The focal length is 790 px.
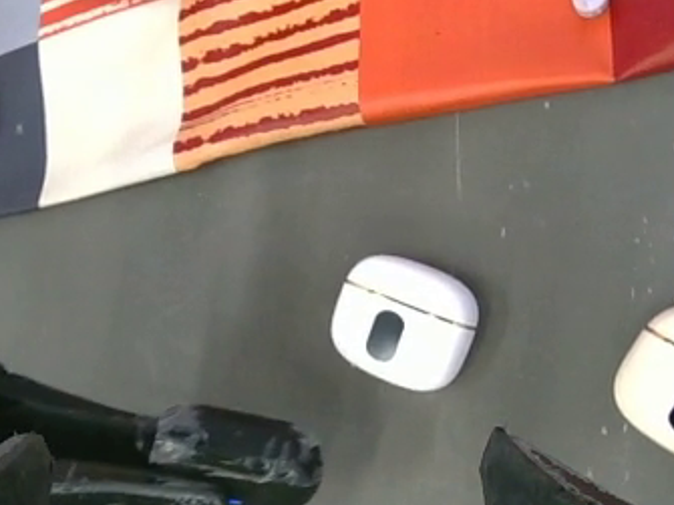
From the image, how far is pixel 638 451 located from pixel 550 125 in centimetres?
11.9

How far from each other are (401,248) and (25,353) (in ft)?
0.701

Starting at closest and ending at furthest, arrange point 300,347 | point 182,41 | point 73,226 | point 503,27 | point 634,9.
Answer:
point 634,9
point 503,27
point 300,347
point 182,41
point 73,226

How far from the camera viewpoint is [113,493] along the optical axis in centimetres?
24.6

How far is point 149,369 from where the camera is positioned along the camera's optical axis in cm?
36.5

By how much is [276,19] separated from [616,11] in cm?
13.8

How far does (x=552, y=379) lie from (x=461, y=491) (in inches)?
2.14

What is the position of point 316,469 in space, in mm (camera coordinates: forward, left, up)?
(277, 7, -78)

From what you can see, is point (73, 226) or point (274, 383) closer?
point (274, 383)

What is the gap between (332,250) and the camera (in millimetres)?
330

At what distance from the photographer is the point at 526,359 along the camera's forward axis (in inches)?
11.41

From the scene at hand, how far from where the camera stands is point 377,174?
32.5 cm

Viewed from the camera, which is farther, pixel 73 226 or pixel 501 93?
pixel 73 226

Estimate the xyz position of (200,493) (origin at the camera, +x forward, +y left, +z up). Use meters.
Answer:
(0.258, 0.046, -0.082)

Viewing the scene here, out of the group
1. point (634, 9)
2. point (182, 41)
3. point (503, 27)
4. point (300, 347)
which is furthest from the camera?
point (182, 41)

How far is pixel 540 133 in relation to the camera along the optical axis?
298 mm

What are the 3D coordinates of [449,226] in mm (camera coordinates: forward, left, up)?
(309, -43, 9)

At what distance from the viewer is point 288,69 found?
0.338 meters

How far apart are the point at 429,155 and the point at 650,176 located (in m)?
0.081

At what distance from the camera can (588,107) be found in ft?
0.958

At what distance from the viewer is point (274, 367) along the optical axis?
1.099ft

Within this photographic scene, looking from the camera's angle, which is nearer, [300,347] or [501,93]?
[501,93]

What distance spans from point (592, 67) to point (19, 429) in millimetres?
236
